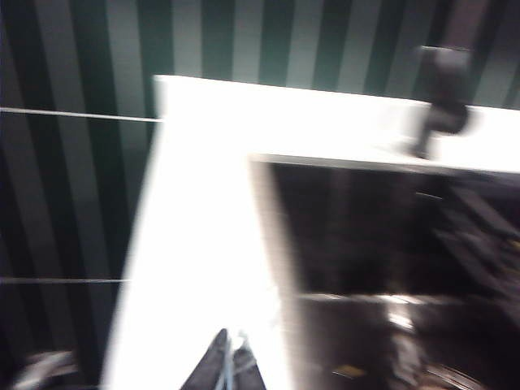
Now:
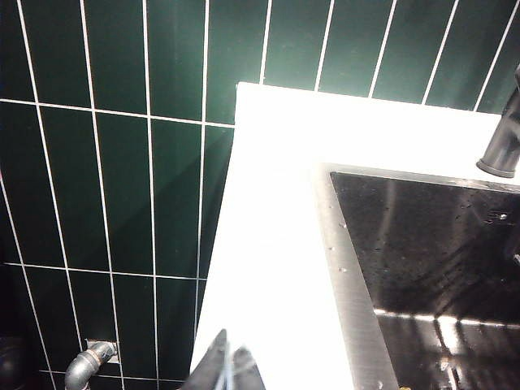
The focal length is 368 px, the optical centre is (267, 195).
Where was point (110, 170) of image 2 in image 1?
[28, 173]
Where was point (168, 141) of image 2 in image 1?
[90, 139]
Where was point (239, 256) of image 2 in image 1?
[157, 254]
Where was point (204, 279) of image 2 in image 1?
hidden
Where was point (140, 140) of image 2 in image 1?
[58, 139]
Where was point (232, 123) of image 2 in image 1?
[159, 117]
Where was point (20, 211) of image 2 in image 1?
out of view
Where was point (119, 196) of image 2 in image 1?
[40, 200]
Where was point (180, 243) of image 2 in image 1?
[115, 245]
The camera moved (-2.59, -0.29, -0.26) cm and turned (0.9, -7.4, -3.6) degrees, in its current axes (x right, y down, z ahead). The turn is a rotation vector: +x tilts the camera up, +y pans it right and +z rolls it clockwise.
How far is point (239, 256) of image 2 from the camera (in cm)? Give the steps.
Match in image 1: (157, 254)
Lens distortion: small
Corrected for the turn = (157, 254) rotated by (-0.9, 7.4, 3.6) degrees = (203, 253)
Shift in x = 203 − 239 = -36 px
Pixels from centre = 203 − 267 = -64 px
Depth = (focal length × move right − pixels from centre × move ahead) / shift = (368 × (-2.59) − (-64) × (-0.26)) / (-36) = (-953.12 − 16.64) / (-36) = -969.76 / (-36) = 26.9 cm
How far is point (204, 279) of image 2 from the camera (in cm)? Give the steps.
Match in image 1: hidden, so can't triangulate
Depth ≈ 68.7 cm
